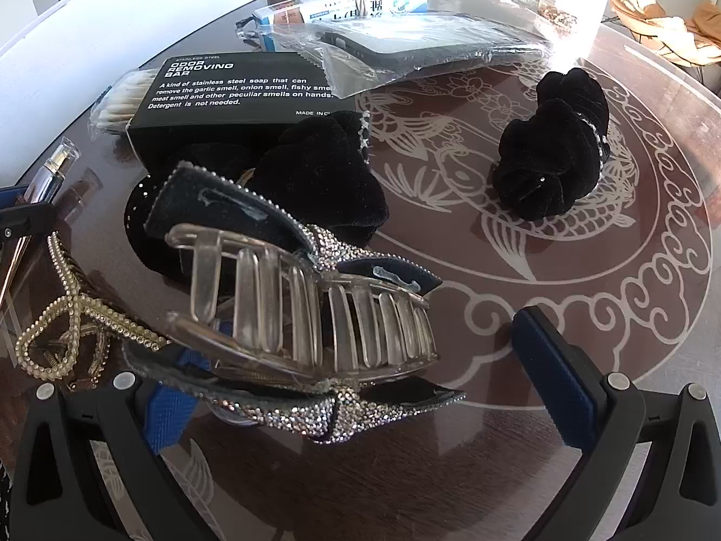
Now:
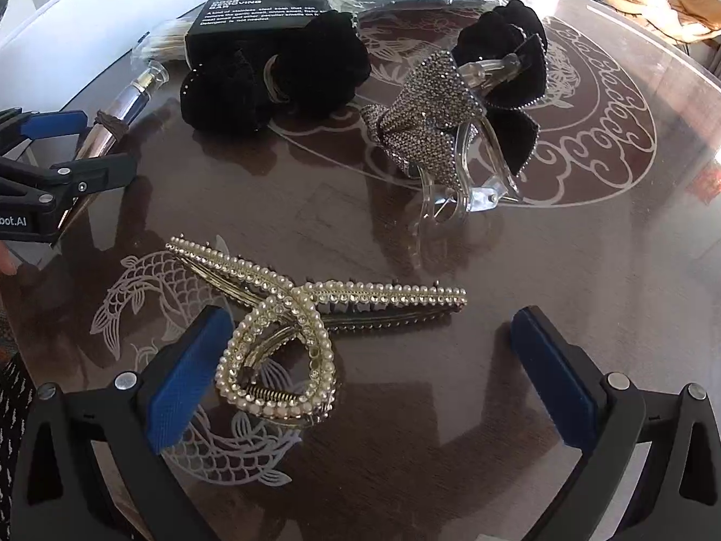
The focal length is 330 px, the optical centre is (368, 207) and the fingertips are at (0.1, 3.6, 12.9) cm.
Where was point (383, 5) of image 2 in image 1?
[405, 74]
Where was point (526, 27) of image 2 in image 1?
[597, 121]
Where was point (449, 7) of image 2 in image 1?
[486, 65]
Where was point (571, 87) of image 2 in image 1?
[631, 187]
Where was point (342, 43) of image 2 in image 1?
[342, 183]
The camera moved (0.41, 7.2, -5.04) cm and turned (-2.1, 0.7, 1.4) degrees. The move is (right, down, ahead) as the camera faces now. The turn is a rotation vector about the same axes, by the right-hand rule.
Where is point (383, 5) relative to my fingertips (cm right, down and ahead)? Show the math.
Same point in image 1: (405, 74)
Lens distortion: too large to triangulate
Depth by eye ≈ 20.7 cm
Right of the camera ≈ 1.1 cm
Down from the camera ≈ -14.6 cm
From the fingertips = (right, down, depth) - fingertips = (1.1, -14.6, 20.7) - (0.1, 3.6, 12.9) = (1.0, -18.2, 7.8) cm
Between the fingers? no
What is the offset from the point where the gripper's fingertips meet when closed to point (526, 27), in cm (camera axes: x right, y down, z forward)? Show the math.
Same point in image 1: (597, 121)
Lens distortion: too large to triangulate
Depth by eye ≈ 19.1 cm
Right of the camera ≈ 11.3 cm
Down from the camera ≈ -12.8 cm
From the fingertips = (right, down, depth) - fingertips = (11.3, -12.8, 19.1) - (0.1, 3.6, 12.9) = (11.2, -16.4, 6.2) cm
Between the fingers? no
